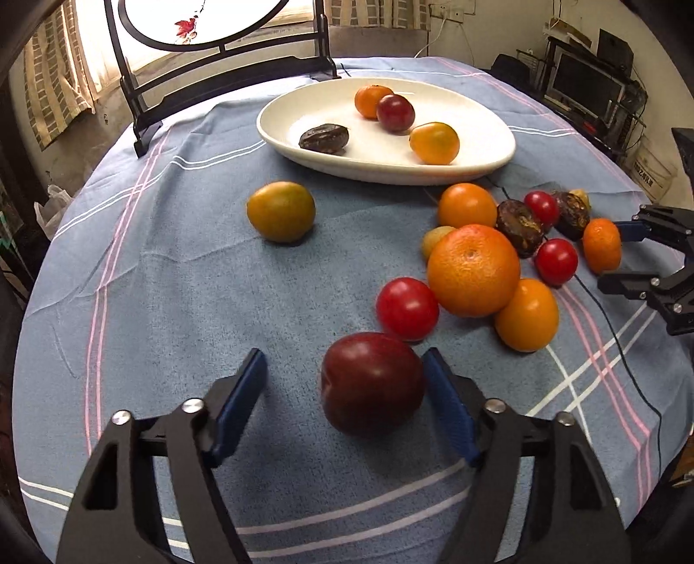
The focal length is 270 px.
which one closer to camera, the spot at pixel (332, 319) or the spot at pixel (242, 189)?
Answer: the spot at pixel (332, 319)
Of the spot at pixel (562, 262) and the spot at pixel (456, 171), is the latter farther from the camera? True or false?
Answer: true
how far away is the spot at pixel (207, 224) from the camera in this shot
Answer: 17.6 cm
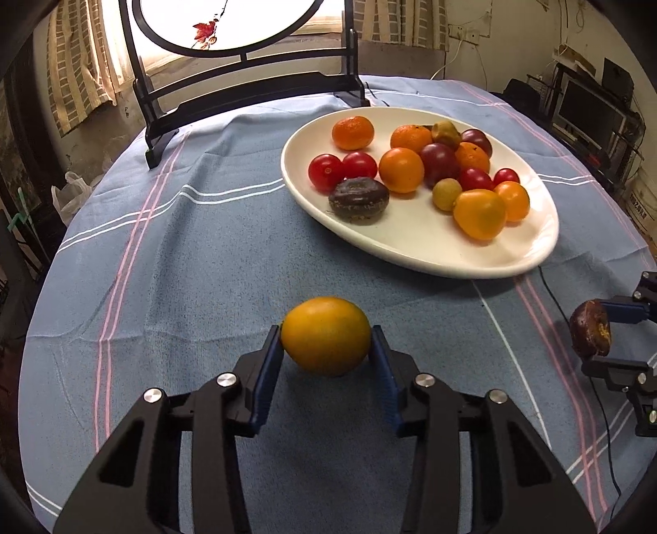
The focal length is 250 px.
which one closer to camera, the spot at pixel (310, 128) or the spot at pixel (404, 423)?
Answer: the spot at pixel (404, 423)
Of the spot at pixel (483, 180) and the spot at pixel (370, 401), is the latter farther from the camera? True or false?
Answer: false
how far away is the spot at pixel (508, 268) from the camera in this shot
Answer: 11.5 cm
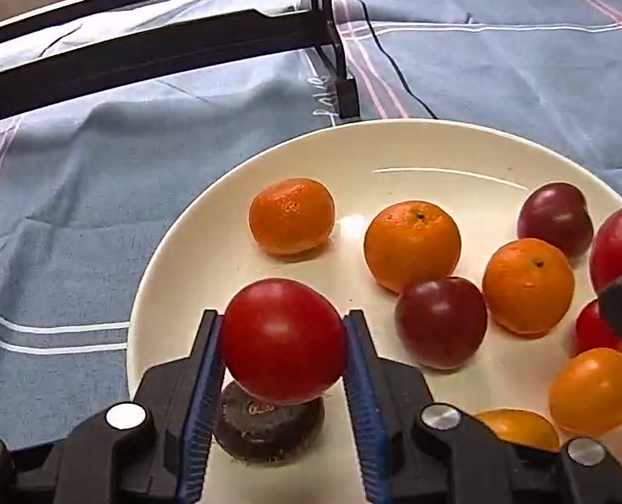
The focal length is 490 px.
which one closer to camera, the spot at pixel (4, 354) or the spot at pixel (444, 336)?
Answer: the spot at pixel (444, 336)
Of the spot at pixel (154, 112) and the spot at pixel (187, 269), is the latter farther from the camera? True or false?
Answer: false
how far away is the spot at pixel (245, 122) from the camera in this shot
Answer: 35.6 cm
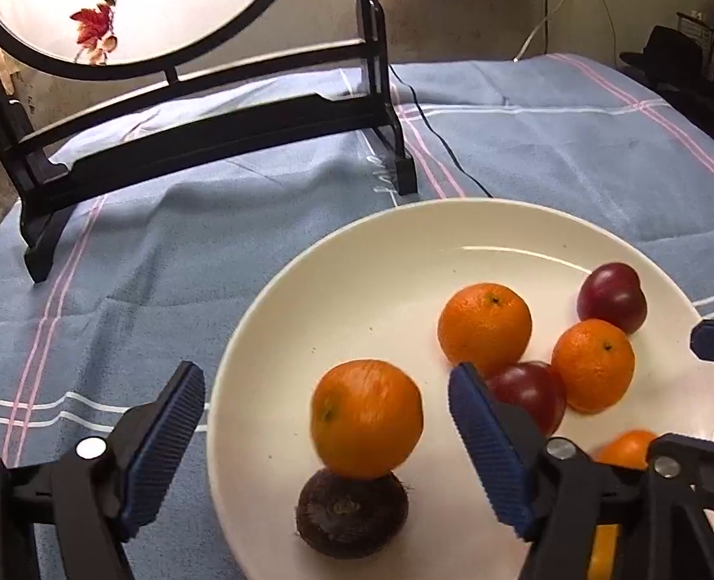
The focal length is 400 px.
which one closer to camera, the spot at pixel (311, 517) or the spot at pixel (661, 233)?
Answer: the spot at pixel (311, 517)
Of the spot at pixel (408, 224) and the spot at pixel (147, 392), is the latter farther from the camera? True or false?
Answer: false
how far away is the spot at pixel (300, 377) from the camera in this shot
Answer: 19.4 cm
